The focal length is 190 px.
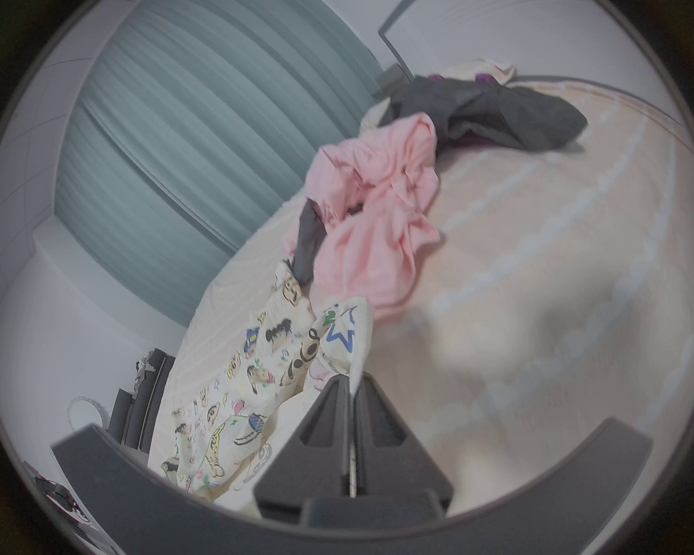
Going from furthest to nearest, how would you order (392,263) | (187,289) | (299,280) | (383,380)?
(187,289)
(299,280)
(392,263)
(383,380)

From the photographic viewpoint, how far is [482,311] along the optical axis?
0.113m

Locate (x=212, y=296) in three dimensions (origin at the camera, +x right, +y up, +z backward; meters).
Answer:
(-0.704, -0.102, -0.848)

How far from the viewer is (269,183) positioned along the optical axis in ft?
3.921

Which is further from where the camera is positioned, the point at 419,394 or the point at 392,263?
the point at 392,263

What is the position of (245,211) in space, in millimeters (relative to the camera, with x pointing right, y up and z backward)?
(-779, 511, -1287)

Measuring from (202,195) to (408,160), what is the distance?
61.90 inches

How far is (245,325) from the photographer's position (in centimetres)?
35.0

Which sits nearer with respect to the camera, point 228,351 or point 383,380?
point 383,380

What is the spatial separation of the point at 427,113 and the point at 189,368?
2.942 ft

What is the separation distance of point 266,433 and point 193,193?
1657mm

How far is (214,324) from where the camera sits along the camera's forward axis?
1.748 ft

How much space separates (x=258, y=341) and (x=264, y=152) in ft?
4.309

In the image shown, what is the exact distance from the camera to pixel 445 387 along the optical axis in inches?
3.97

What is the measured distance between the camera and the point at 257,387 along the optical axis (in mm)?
202

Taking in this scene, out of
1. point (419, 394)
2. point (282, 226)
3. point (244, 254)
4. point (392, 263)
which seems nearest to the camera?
point (419, 394)

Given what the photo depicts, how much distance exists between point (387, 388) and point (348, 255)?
126 mm

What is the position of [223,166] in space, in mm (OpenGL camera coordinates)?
(-867, 785, -1049)

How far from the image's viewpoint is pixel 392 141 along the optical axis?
218 mm

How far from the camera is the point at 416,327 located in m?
0.139

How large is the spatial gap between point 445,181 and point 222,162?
4.785 ft

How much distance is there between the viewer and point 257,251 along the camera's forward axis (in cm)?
70.4
